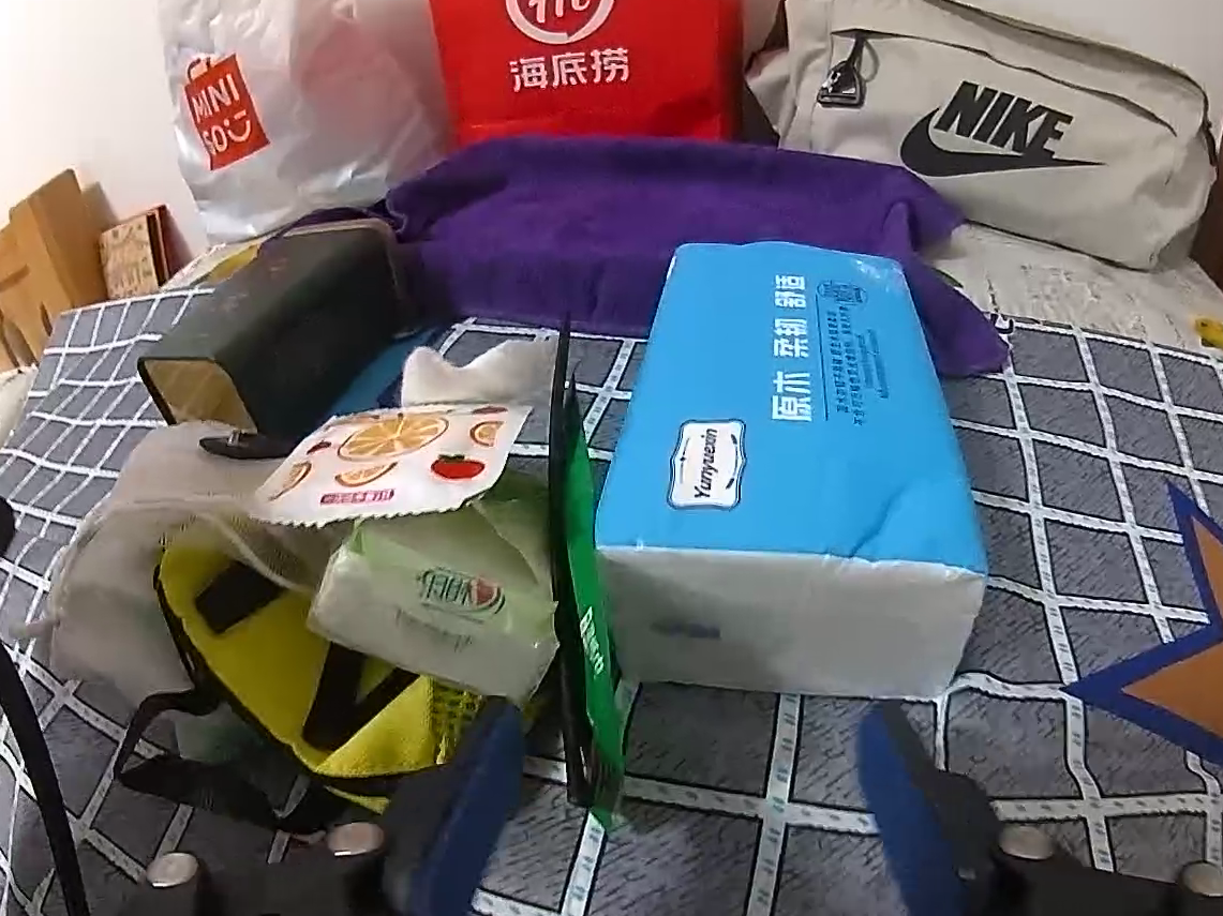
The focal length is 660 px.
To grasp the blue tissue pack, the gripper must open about 3 inches.
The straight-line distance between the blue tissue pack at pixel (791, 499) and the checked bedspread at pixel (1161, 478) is 8 inches.
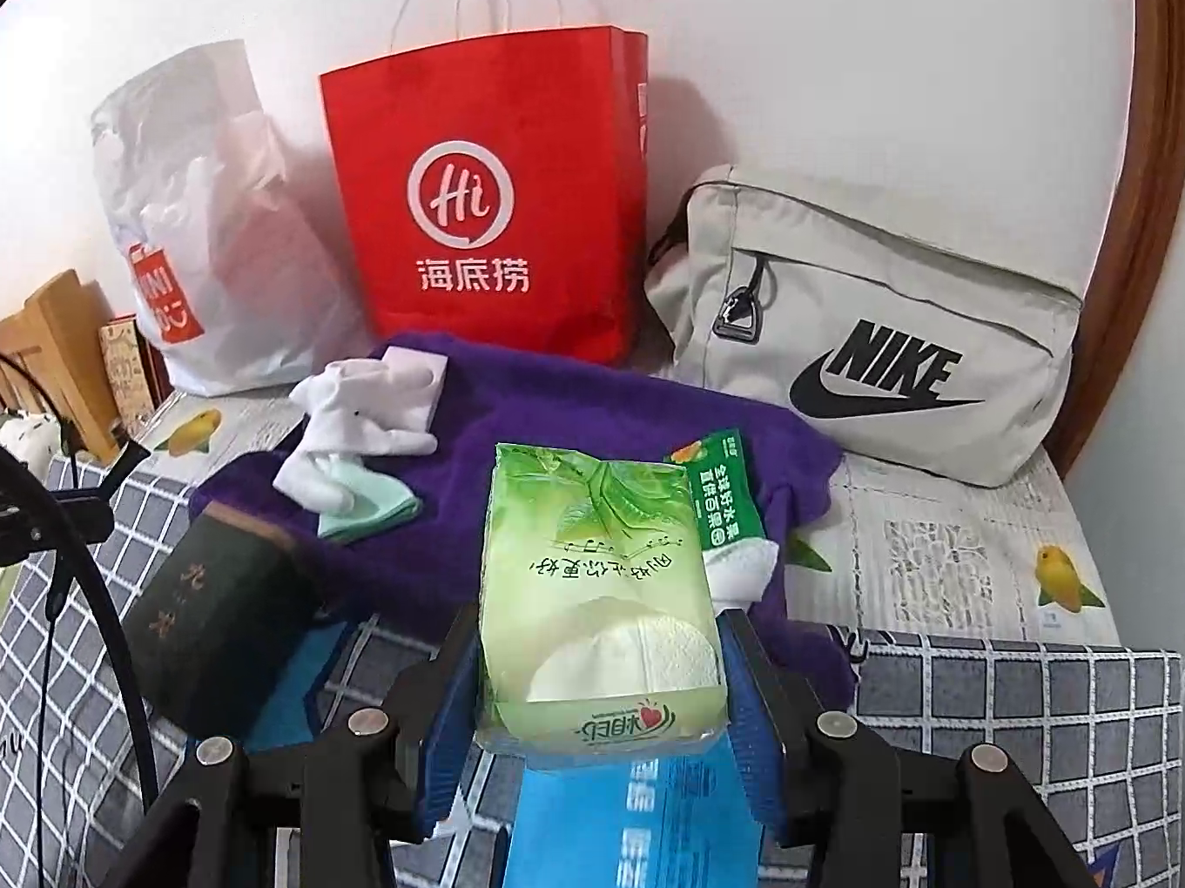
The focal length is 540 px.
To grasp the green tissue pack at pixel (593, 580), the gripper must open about 2 inches.
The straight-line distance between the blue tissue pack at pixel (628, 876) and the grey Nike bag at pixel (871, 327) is 13 inches.
